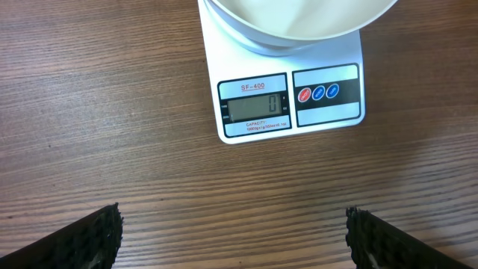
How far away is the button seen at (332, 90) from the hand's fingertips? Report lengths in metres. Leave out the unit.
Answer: 0.189
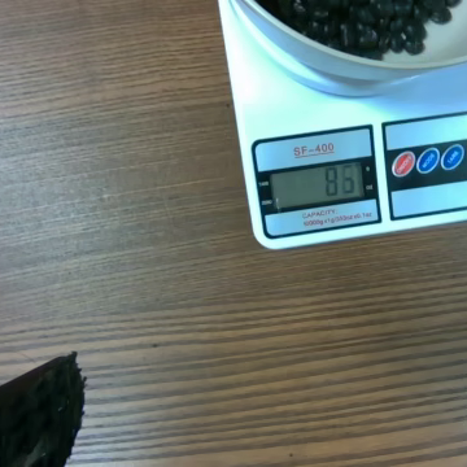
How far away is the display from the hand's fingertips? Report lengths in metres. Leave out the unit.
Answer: 0.158
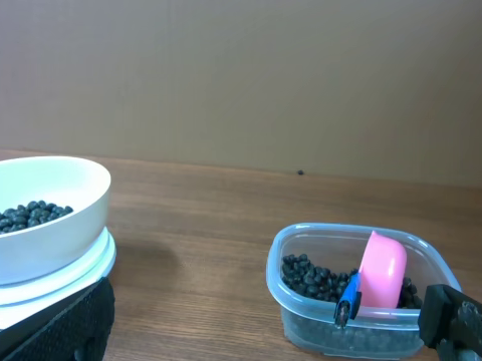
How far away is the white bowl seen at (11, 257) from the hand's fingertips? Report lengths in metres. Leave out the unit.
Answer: 0.263
